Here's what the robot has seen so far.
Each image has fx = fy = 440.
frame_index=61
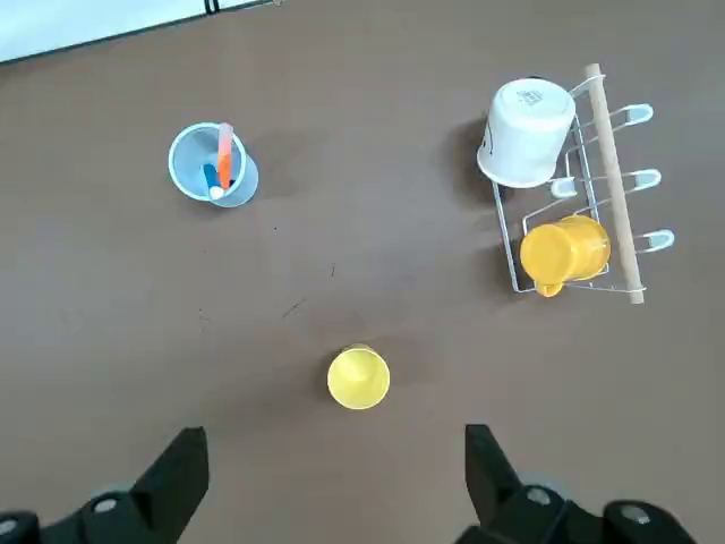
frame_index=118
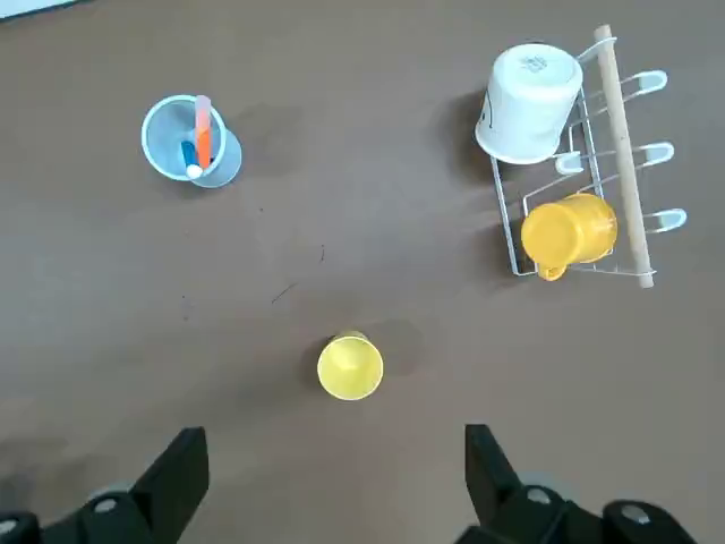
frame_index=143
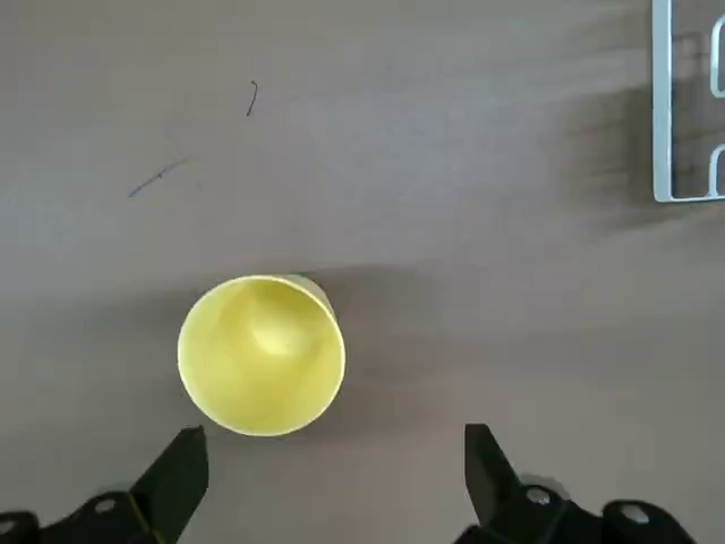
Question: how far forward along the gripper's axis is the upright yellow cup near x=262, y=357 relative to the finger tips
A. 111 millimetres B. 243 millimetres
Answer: A

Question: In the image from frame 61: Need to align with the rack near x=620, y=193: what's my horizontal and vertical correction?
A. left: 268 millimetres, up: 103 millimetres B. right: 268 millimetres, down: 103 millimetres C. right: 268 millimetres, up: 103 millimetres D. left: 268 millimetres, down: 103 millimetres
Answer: C

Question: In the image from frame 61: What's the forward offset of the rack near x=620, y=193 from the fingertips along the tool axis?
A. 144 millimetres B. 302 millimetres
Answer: B

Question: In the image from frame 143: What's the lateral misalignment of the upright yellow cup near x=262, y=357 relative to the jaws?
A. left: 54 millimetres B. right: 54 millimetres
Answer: A

